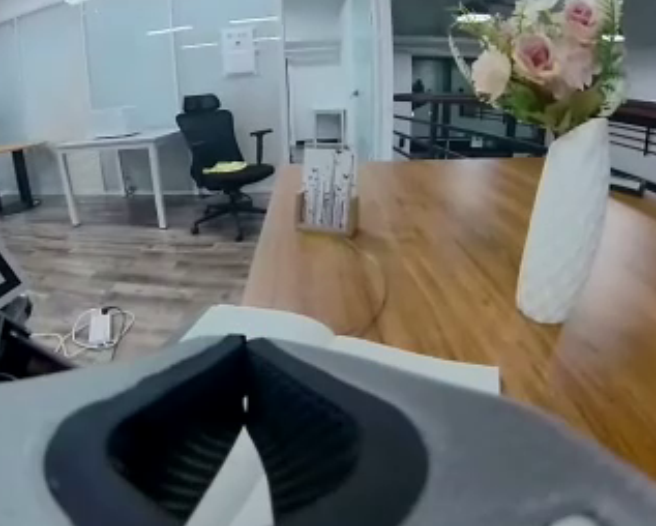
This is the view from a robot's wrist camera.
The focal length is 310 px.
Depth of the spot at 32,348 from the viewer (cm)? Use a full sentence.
Along the camera's viewing axis, the spot at 32,348 is 16 cm out.
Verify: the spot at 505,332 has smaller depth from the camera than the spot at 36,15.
yes
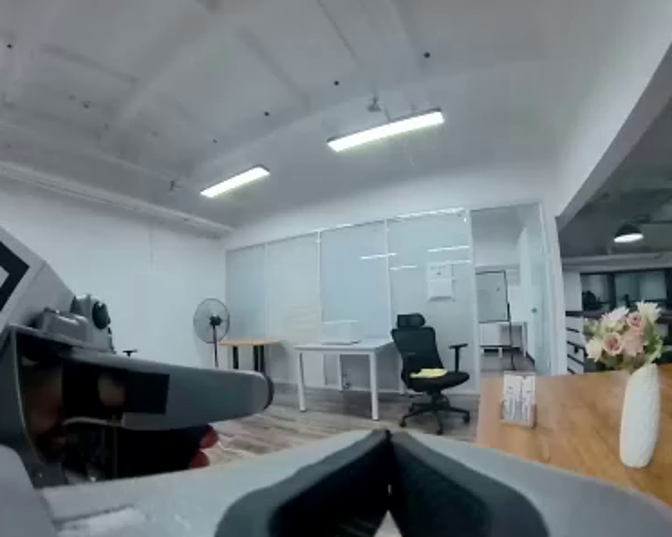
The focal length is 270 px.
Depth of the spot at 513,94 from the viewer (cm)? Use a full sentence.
Along the camera's viewing axis, the spot at 513,94 is 253 cm out.
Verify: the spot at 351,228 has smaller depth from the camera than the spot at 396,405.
no
